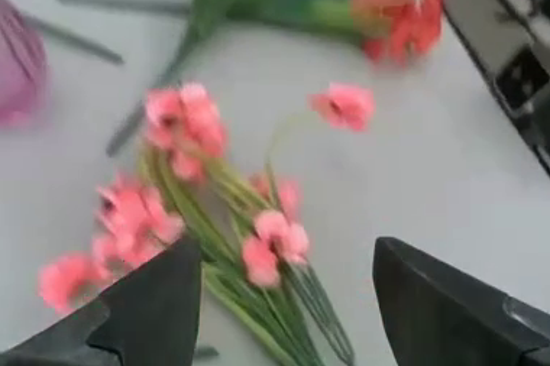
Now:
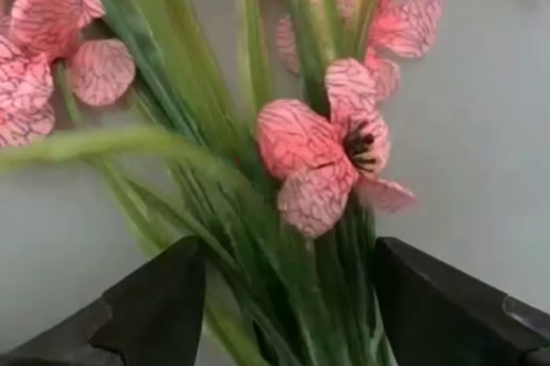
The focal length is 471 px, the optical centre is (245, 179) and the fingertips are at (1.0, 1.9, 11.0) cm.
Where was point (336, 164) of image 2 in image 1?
[268, 256]
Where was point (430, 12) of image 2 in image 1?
[298, 193]
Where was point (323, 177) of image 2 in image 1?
[264, 262]
